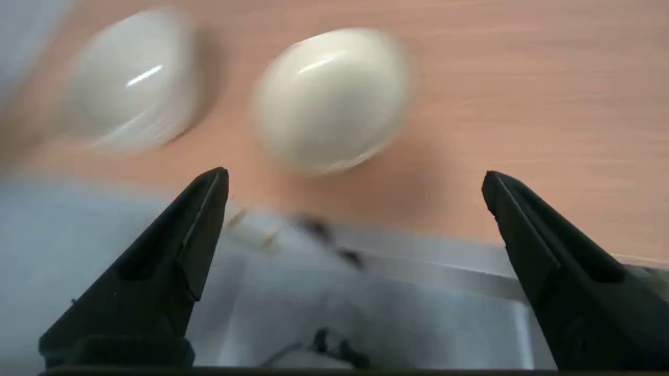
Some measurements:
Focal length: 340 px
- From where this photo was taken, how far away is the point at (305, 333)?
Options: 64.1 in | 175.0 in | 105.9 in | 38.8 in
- 38.8 in
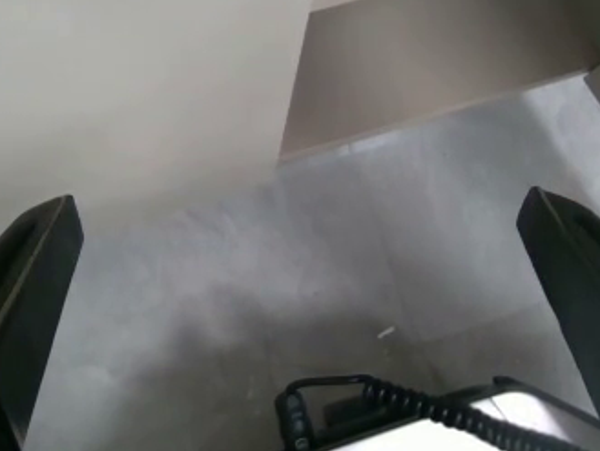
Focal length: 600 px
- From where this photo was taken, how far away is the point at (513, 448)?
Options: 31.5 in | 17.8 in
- 17.8 in
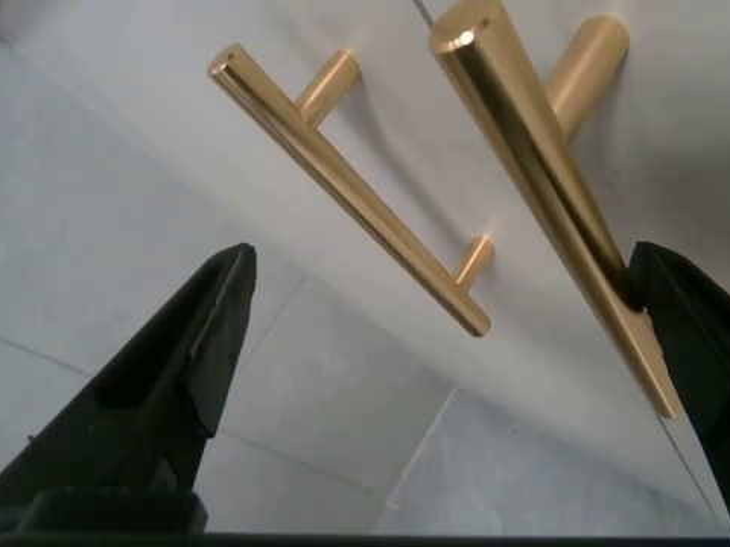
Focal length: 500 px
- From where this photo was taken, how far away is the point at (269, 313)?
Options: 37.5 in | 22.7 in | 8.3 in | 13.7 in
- 22.7 in
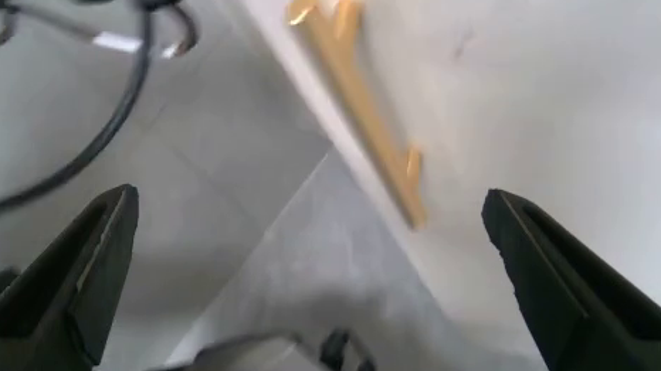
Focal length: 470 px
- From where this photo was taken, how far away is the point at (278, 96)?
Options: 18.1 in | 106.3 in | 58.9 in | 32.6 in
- 32.6 in
